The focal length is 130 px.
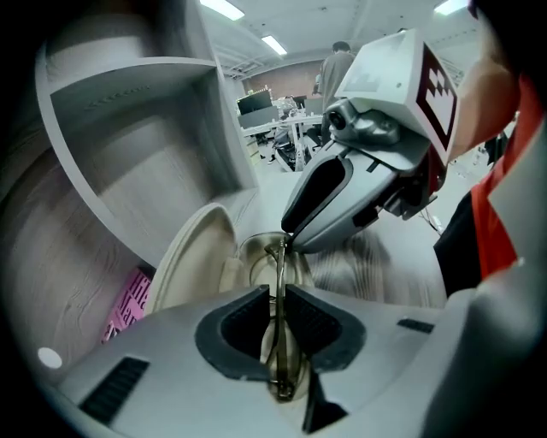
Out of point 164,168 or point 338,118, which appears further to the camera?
point 164,168

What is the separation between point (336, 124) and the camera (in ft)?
0.303

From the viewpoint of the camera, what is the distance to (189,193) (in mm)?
274

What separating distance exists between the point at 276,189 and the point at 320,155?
0.166m

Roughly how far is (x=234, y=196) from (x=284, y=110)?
233.2 cm

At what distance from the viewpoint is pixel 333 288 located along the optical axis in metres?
0.123

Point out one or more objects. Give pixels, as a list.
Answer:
- open beige glasses case [193, 257]

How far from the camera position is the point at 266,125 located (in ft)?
6.221

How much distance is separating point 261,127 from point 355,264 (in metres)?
2.508

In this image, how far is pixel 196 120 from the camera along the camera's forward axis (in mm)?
218

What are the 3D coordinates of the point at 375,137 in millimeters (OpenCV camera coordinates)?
(69, -57, 65)

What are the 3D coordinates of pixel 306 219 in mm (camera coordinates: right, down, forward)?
(27, -1, 109)

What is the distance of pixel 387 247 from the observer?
0.437 feet

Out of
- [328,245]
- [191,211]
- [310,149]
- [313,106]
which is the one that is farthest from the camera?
[310,149]

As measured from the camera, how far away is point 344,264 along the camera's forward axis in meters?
0.137

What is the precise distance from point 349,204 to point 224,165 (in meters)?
0.307

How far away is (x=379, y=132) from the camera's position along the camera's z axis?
61mm

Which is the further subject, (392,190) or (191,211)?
(191,211)
